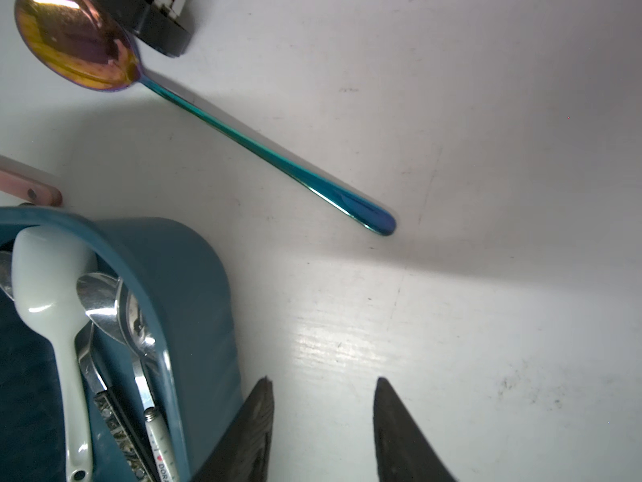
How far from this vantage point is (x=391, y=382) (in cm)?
14.9

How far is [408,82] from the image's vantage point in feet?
0.40

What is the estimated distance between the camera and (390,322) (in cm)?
14.3

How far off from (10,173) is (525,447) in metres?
0.33

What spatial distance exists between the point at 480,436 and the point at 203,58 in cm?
23.2

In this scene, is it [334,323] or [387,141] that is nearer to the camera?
[387,141]

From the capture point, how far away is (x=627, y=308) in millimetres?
124

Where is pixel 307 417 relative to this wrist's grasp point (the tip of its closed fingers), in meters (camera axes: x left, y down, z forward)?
(0.007, 0.048, 0.066)

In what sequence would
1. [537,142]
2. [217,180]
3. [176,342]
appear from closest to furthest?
[176,342] → [537,142] → [217,180]

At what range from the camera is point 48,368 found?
17.6 centimetres

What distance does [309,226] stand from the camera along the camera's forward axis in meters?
0.14

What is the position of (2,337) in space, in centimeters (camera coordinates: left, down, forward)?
(18.7, 5.3, 15.3)

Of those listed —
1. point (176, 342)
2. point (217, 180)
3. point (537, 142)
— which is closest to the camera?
point (176, 342)

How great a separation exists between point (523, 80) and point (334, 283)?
11.8cm

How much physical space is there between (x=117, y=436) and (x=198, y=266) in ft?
0.46

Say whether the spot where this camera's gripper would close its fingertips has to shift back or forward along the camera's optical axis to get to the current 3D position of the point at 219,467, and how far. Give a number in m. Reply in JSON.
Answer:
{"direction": "back", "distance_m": 0.036}

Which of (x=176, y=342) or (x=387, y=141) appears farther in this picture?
(x=387, y=141)

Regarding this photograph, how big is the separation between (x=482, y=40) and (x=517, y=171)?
0.05 m

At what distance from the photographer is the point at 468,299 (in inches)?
5.28

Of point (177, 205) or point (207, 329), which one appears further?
point (177, 205)

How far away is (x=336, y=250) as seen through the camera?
14.0 centimetres

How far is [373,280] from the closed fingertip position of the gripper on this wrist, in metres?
0.06

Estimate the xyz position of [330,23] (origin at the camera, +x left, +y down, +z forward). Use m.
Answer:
(-0.004, -0.091, 0.122)

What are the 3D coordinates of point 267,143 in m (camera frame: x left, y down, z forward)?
(0.027, -0.046, 0.136)

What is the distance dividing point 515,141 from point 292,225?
107 millimetres

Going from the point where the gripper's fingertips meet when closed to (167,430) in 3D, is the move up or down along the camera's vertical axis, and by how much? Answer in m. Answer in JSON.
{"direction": "down", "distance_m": 0.060}

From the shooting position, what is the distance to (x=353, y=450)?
160 mm
